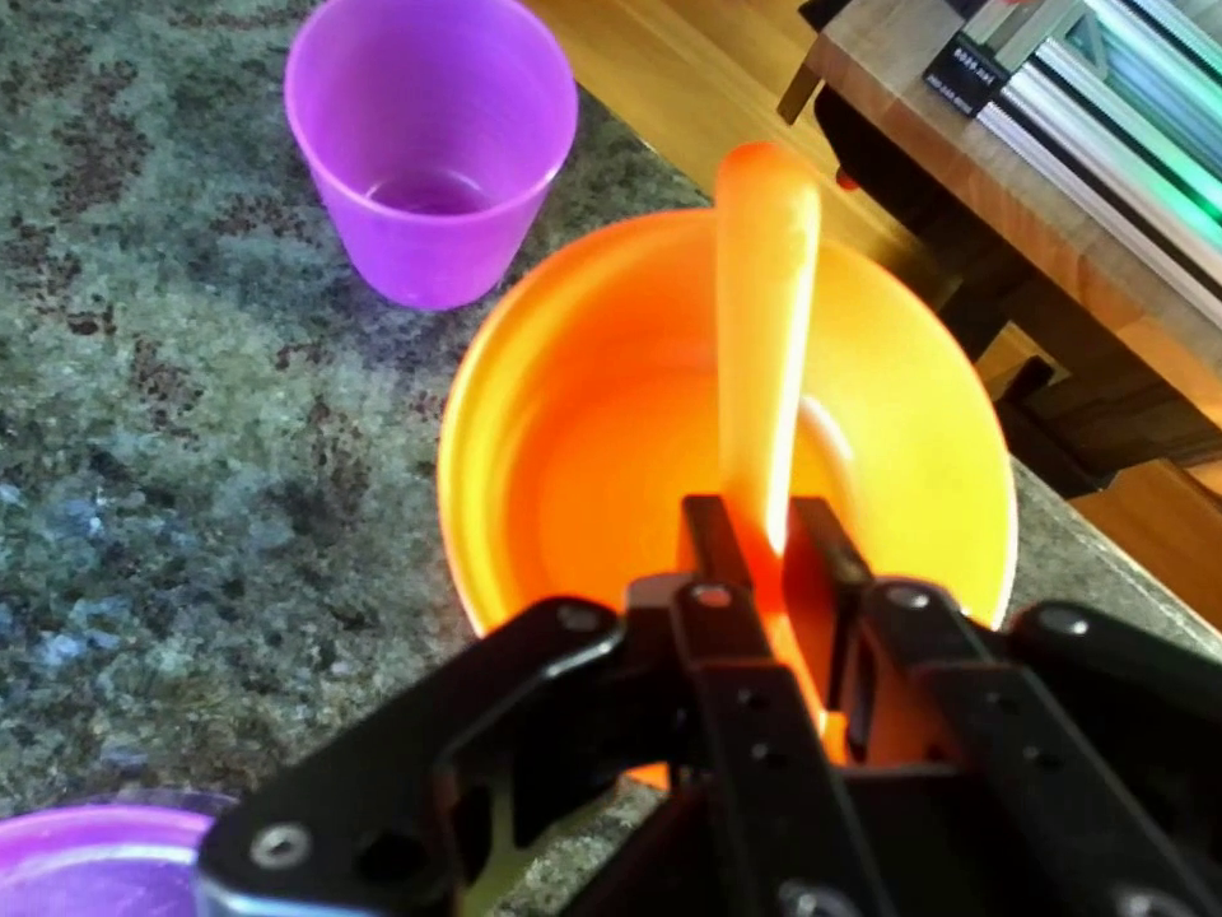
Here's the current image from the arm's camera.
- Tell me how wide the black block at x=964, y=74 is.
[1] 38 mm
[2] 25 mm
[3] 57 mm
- [1]
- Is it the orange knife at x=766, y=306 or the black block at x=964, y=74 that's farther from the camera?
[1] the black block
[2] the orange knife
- [1]
